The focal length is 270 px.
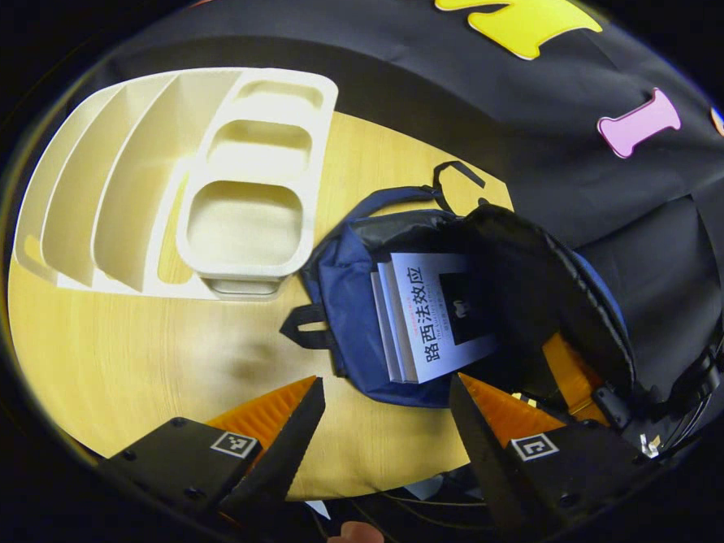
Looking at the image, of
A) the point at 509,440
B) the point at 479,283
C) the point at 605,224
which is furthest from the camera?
the point at 605,224

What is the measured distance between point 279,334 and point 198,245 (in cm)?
16.2

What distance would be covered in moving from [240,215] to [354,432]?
307 millimetres

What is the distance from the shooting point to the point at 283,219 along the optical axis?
0.190m

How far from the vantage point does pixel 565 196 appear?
0.527 metres

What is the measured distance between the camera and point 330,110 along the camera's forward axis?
201 millimetres

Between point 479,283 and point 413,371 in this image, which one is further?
point 479,283

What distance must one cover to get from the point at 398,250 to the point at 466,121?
14.77 inches

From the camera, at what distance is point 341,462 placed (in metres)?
0.247

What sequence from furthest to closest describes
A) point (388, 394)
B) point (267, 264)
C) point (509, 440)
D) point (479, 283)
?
point (479, 283) > point (388, 394) > point (267, 264) > point (509, 440)

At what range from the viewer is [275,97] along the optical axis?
182 millimetres

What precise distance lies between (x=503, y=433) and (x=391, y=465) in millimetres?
316

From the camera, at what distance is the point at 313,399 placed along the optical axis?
0.409 ft

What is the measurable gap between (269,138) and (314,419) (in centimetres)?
23.5

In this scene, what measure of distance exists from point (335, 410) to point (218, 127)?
0.357m

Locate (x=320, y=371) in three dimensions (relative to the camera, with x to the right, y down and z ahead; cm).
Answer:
(-5.2, 13.5, 28.5)

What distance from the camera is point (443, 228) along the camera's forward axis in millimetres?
335

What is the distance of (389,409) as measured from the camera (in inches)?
11.89

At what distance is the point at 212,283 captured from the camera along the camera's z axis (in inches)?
8.88

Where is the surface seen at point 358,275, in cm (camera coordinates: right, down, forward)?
(-0.4, 0.6, 32.7)

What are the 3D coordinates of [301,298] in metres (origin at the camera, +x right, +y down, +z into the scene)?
(-0.074, 0.037, 0.306)

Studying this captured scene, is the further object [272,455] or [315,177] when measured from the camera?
[315,177]

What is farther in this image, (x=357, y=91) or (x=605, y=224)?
(x=605, y=224)
